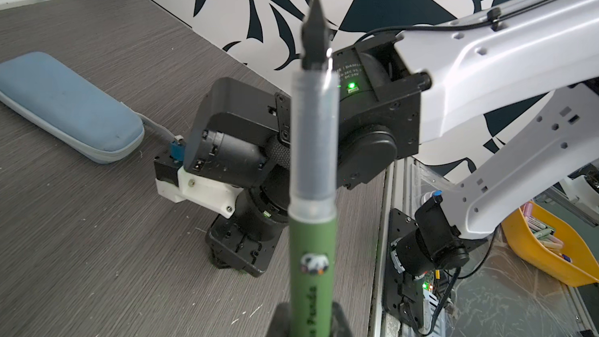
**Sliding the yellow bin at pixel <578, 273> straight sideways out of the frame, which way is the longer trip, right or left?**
left

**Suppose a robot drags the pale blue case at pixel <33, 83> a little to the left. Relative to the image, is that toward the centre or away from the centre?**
away from the centre

